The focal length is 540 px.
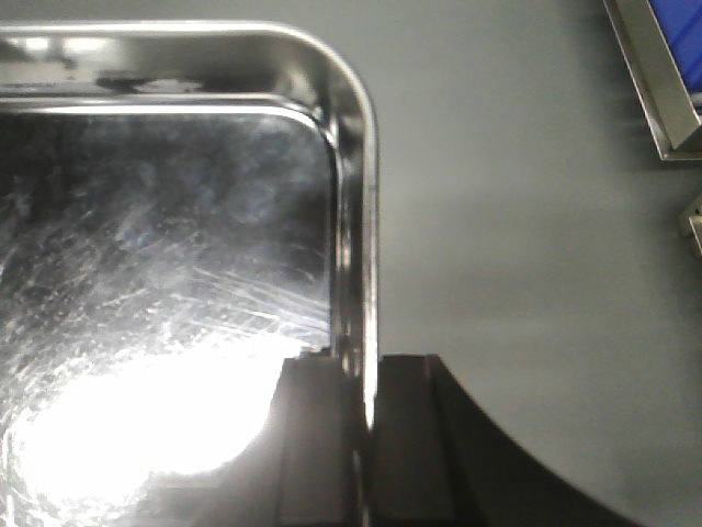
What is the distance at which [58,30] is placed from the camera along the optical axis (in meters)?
0.148

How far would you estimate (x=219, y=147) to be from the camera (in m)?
0.149

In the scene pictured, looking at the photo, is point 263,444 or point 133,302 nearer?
point 263,444

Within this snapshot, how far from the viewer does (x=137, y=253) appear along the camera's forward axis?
14.1 centimetres

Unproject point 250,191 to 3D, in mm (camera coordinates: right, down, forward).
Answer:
(-27, -15, 147)

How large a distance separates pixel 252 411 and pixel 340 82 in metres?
0.092

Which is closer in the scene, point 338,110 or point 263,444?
point 263,444

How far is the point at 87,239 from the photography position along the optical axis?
141 millimetres

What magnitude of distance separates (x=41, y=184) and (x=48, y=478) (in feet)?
0.241

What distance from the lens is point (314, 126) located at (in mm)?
153

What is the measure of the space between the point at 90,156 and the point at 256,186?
4.5 centimetres

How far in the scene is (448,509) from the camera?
0.252 ft

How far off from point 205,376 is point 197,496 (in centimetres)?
3.2

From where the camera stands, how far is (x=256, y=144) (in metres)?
0.150

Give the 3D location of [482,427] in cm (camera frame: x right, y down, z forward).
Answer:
(2.1, 2.9, 8.5)

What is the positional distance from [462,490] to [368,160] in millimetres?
92

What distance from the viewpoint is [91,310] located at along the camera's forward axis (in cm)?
13.8

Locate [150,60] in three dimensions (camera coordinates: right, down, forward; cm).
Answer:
(-5.4, -5.0, 14.7)

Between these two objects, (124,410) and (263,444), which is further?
(124,410)

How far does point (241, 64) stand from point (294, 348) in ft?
0.254

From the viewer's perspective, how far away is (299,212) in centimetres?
14.7
